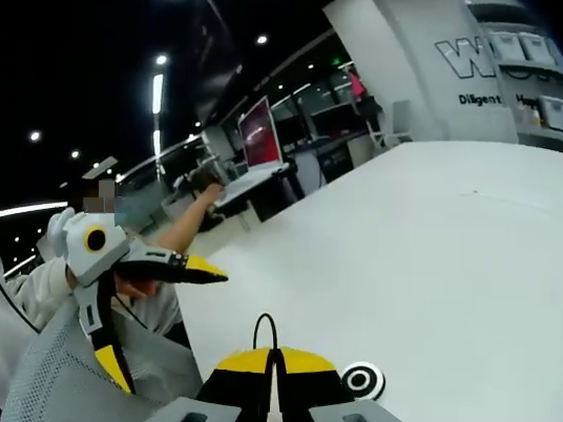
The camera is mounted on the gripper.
1. which one closer to camera, the spot at (247, 266) or the spot at (446, 154)?
A: the spot at (446, 154)
B: the spot at (247, 266)
B
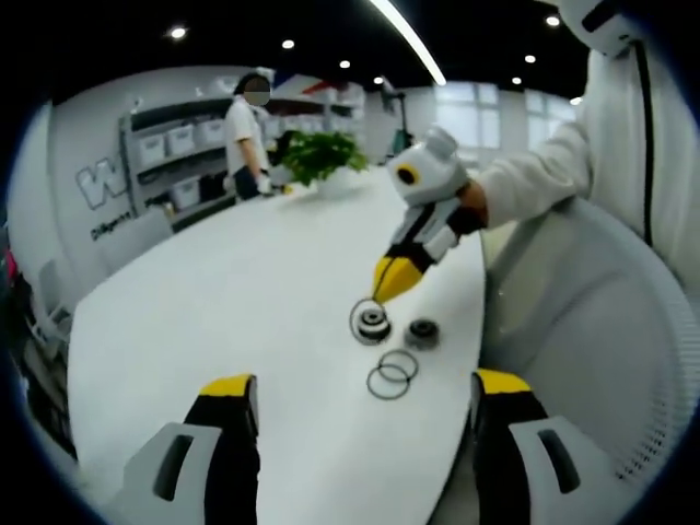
2. which one closer to camera, the spot at (338, 209) or the spot at (303, 100)?
A: the spot at (303, 100)
B: the spot at (338, 209)
B
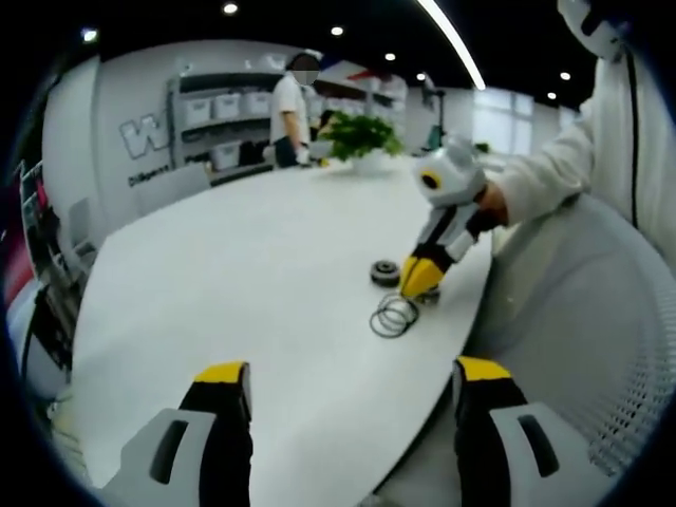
3. which one closer to camera, the spot at (202, 113) or the spot at (410, 311)?
A: the spot at (202, 113)
B: the spot at (410, 311)
B
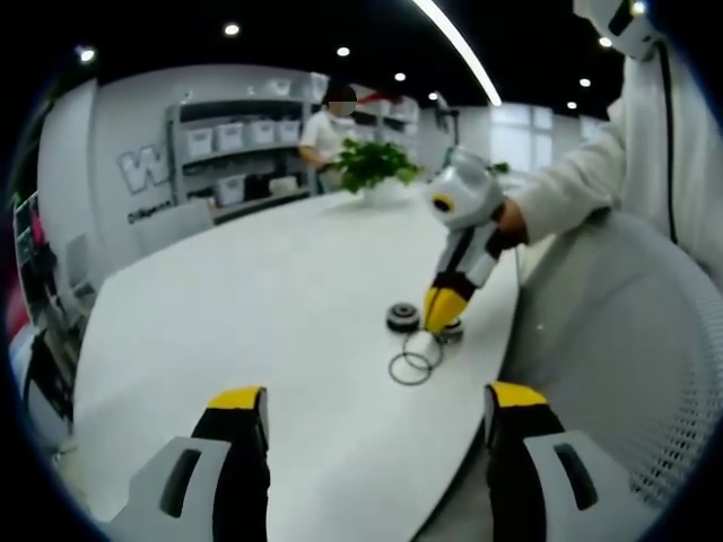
4. which one closer to camera, the spot at (316, 105) or the spot at (311, 136)?
A: the spot at (316, 105)
B: the spot at (311, 136)
B
